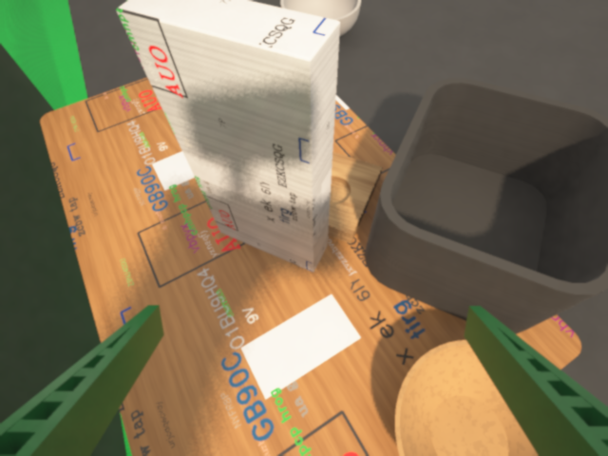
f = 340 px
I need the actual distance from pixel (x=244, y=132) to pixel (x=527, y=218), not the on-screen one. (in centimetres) 27.4
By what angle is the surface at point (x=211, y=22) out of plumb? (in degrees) 90
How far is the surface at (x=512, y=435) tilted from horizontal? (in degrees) 44
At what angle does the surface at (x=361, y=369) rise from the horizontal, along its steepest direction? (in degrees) 0
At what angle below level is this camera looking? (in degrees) 59
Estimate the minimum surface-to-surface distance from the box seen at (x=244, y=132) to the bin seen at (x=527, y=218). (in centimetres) 3.4
